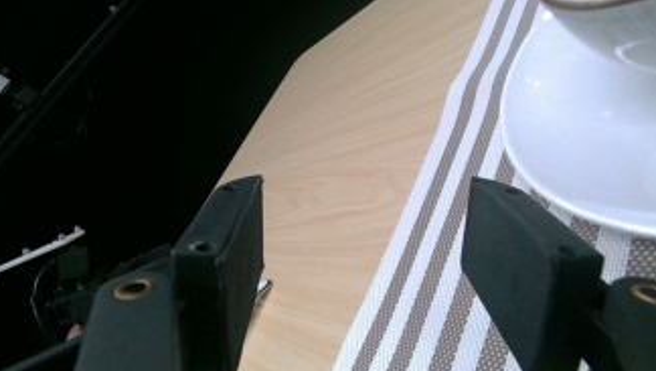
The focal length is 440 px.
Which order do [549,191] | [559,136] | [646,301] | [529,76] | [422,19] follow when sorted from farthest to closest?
[422,19]
[529,76]
[559,136]
[549,191]
[646,301]

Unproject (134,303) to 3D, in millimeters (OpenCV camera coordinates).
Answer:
(-28, 17, 64)

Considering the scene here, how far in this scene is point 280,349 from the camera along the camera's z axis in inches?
11.14

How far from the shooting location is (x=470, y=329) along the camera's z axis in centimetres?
18.1

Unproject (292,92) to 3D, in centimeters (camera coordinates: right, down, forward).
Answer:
(-5.6, -14.6, 68.9)

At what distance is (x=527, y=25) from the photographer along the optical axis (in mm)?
279

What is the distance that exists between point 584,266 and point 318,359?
0.662ft

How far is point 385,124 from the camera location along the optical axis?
0.357 meters

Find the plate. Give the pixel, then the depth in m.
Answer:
[622,136], 0.171 m

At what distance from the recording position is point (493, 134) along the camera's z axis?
243mm

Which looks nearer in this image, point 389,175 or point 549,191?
point 549,191

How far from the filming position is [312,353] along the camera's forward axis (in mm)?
254

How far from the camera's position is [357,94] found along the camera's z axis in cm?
45.1

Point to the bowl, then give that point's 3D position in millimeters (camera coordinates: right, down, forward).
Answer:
(640,3), at (80, -47, 112)

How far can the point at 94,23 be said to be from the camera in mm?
1133

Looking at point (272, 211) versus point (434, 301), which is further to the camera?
point (272, 211)

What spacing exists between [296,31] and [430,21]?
1161 mm

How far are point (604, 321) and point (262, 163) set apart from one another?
0.534 m

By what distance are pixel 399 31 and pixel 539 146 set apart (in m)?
0.309
